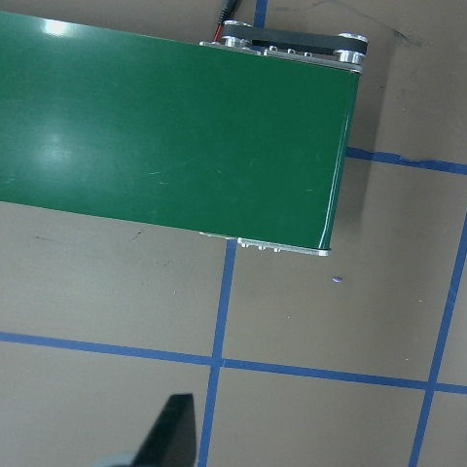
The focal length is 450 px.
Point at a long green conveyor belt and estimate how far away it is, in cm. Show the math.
Pixel: (108, 124)
Opposite edges: (141, 221), (170, 41)
Size in the image = √((170 − 141)² + (221 − 41)²) = 182 px
Actual size ≈ 14.6 cm
Distance from the camera = focal length × actual size / size in the image = 450 × 14.6 / 182 = 36.1 cm
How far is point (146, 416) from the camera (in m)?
0.492
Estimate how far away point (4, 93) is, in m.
0.356
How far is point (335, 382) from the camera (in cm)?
49.5
